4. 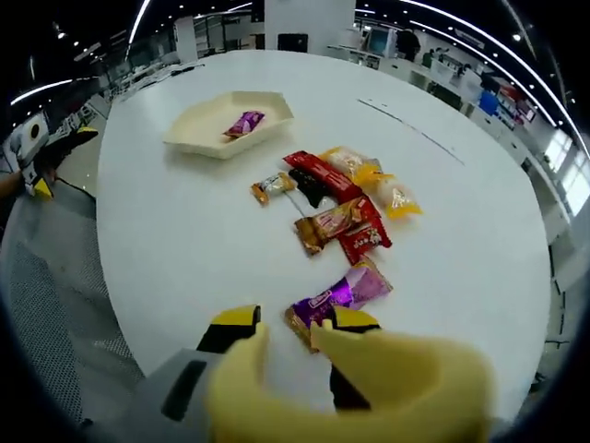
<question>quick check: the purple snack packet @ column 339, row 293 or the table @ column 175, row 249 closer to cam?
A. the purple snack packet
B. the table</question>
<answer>A. the purple snack packet</answer>
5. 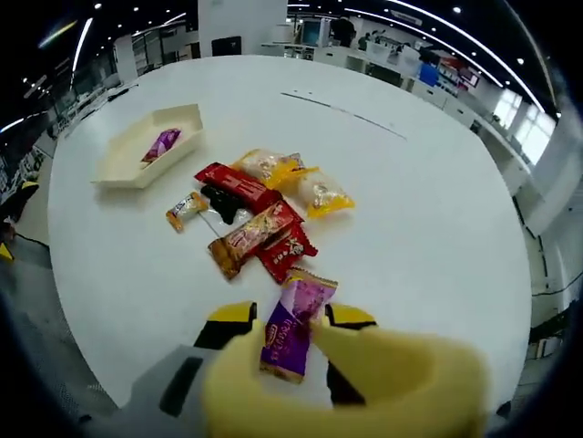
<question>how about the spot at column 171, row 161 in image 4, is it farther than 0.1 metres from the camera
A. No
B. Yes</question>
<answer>B. Yes</answer>
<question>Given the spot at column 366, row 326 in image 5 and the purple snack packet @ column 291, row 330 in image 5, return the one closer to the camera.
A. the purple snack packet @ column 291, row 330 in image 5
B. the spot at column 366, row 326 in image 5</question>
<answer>B. the spot at column 366, row 326 in image 5</answer>
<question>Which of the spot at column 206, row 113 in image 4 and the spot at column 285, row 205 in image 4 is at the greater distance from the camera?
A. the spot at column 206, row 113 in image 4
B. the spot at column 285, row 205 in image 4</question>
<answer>A. the spot at column 206, row 113 in image 4</answer>
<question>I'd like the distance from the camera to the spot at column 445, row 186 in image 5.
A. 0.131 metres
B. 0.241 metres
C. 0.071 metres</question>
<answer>B. 0.241 metres</answer>
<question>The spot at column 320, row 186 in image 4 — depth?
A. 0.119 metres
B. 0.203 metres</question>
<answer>B. 0.203 metres</answer>
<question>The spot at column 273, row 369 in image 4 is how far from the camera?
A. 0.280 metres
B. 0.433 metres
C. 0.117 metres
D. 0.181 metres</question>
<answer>C. 0.117 metres</answer>
